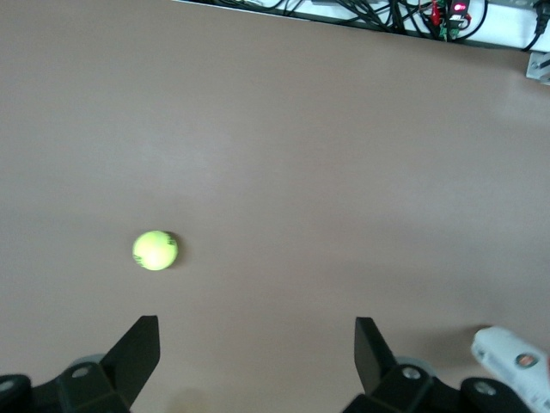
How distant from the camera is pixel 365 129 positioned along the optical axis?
0.584 meters

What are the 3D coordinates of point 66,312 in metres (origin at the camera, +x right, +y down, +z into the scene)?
(-0.400, 0.194, 0.625)

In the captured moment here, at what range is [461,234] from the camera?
590mm

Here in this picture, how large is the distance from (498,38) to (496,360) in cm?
53.4

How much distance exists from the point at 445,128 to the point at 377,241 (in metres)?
0.230

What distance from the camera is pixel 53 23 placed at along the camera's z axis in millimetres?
592

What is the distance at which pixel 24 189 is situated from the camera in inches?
24.12

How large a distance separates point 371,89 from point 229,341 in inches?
20.48

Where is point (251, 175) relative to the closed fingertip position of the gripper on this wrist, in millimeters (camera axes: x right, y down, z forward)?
(-37, -123, 432)

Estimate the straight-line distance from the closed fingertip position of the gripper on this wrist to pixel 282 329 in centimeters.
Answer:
47.5

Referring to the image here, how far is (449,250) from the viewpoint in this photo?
592 mm

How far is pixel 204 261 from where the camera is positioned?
60.9 centimetres

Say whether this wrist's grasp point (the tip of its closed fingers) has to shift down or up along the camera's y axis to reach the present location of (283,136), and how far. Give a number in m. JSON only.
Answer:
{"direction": "up", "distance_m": 0.193}

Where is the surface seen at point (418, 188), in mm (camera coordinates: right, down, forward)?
(250, -38, 587)

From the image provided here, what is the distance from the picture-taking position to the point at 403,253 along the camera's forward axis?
1.953 ft

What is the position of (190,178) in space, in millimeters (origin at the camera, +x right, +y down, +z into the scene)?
(-157, -57, 601)

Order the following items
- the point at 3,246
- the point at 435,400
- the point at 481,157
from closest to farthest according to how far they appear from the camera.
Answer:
the point at 435,400 < the point at 481,157 < the point at 3,246

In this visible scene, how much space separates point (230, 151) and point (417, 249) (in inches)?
14.85

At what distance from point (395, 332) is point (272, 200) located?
0.329m

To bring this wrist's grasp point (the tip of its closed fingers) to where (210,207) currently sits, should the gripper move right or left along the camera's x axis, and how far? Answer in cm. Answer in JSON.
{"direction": "left", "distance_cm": 11.2}

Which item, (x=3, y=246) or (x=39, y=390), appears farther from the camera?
(x=3, y=246)

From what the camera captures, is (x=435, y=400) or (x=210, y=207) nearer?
(x=435, y=400)

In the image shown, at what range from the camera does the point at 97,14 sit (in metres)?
0.588

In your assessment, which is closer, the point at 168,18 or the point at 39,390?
the point at 39,390

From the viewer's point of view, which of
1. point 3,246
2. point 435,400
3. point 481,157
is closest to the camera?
point 435,400

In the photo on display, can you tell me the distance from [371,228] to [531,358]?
29.7cm

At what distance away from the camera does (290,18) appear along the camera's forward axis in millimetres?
577
